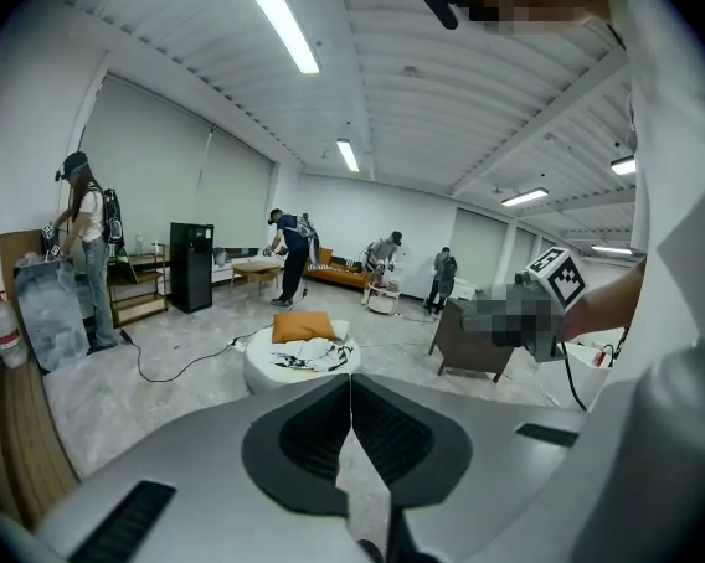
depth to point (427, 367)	187.1 cm
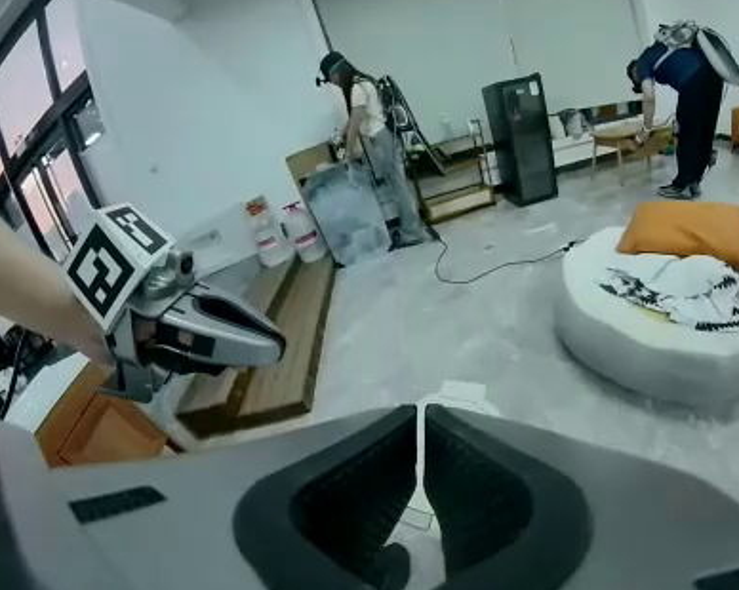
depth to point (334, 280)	232.5 cm
